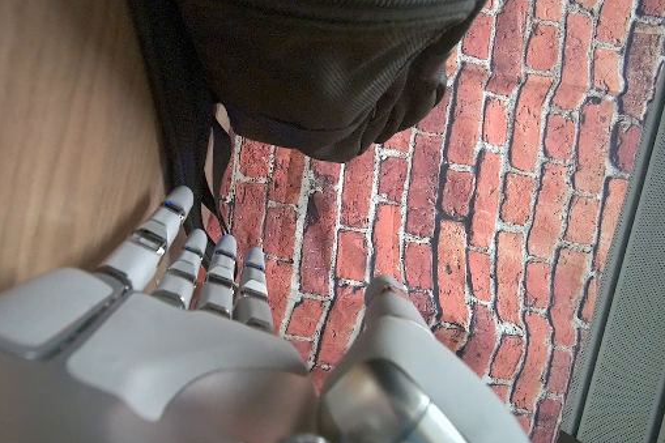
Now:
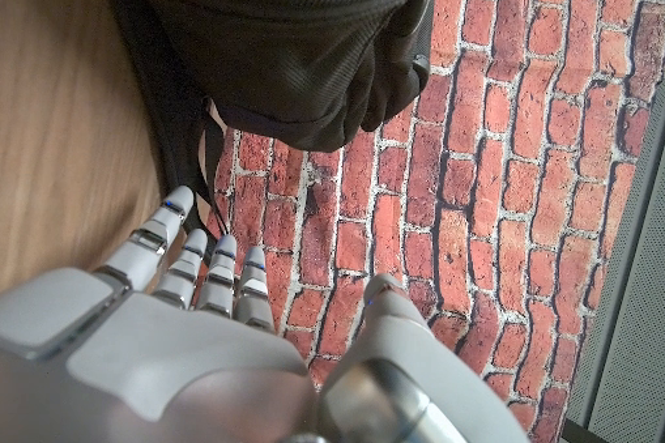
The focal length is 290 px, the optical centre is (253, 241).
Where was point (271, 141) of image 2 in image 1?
[272, 148]
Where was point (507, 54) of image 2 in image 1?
[506, 68]
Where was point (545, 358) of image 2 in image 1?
[541, 370]
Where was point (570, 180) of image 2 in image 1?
[565, 194]
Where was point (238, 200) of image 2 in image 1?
[238, 207]
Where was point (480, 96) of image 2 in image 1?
[479, 109]
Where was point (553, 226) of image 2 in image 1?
[549, 239]
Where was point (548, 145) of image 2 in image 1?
[544, 159]
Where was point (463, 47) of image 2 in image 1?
[463, 60]
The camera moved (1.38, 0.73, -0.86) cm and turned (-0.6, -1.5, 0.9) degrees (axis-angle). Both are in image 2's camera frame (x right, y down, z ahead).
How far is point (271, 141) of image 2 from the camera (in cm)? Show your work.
In image 1: (272, 148)
Lens distortion: small, but non-square pixels can throw off triangulation
Depth: about 55.9 cm
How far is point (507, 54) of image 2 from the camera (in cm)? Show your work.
In image 1: (506, 68)
Lens distortion: small, but non-square pixels can throw off triangulation
Depth: about 57.3 cm
